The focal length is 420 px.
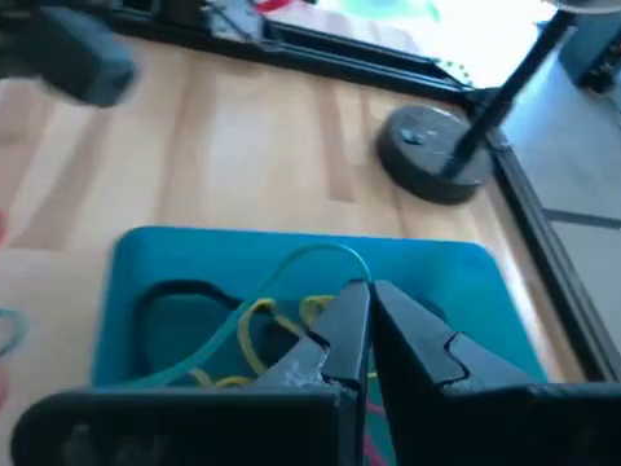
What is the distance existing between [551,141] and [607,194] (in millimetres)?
426

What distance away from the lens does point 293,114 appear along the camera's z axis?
0.456m

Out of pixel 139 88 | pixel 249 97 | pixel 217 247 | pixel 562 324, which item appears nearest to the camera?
pixel 217 247

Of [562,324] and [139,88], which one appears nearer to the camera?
[562,324]

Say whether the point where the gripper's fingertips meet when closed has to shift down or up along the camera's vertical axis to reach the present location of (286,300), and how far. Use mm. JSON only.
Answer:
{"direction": "down", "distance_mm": 32}

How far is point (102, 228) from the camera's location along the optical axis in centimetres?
31.6

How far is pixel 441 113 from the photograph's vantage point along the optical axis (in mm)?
479

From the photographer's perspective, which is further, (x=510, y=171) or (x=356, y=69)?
(x=356, y=69)

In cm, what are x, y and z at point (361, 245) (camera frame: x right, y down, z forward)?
(3.6, 0.8, 29.1)

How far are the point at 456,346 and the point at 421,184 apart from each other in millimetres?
365

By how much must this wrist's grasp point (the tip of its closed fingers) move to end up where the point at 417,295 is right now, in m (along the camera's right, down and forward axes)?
(0.072, 0.034, 0.238)

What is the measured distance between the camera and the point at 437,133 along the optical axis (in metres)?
0.452

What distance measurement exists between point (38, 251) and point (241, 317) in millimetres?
148

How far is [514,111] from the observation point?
8.003 feet

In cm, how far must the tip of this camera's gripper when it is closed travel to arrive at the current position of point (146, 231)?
17.7

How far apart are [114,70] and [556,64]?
12.127 feet

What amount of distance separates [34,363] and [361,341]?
0.828 feet

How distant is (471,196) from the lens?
437mm

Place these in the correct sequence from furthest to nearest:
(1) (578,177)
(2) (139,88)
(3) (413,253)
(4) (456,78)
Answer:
(1) (578,177), (4) (456,78), (2) (139,88), (3) (413,253)

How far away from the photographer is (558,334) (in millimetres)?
359

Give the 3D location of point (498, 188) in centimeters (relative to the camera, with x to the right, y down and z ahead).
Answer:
(21.7, -5.2, 47.0)

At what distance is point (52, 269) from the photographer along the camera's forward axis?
28.7 cm

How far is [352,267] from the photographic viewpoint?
1.004ft

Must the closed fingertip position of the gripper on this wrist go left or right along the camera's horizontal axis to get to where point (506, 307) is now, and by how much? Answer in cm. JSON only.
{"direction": "right", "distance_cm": 12.3}

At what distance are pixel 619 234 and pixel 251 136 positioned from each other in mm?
2208

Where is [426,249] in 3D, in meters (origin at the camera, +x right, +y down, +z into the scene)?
(0.086, 0.012, 0.306)

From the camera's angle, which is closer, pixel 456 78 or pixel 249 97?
pixel 249 97
